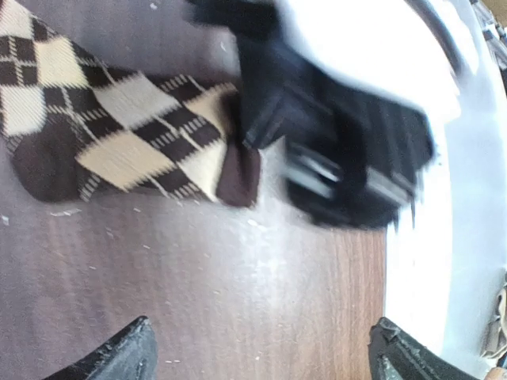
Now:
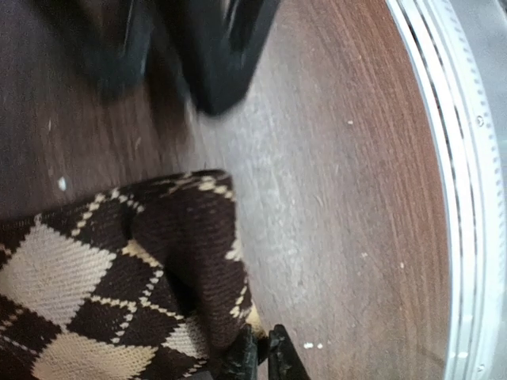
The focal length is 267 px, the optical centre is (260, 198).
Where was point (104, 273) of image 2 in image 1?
[138, 126]
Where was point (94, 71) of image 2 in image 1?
moved
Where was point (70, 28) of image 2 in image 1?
moved
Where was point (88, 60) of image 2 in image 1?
moved
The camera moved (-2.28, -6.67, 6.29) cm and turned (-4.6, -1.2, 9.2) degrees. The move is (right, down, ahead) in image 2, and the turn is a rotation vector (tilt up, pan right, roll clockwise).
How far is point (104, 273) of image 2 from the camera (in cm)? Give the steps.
In image 1: (138, 126)
Lens distortion: too large to triangulate
Depth ~ 7.7 cm
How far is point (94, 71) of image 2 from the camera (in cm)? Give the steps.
In image 1: it moved, so can't triangulate
Depth ~ 7.8 cm
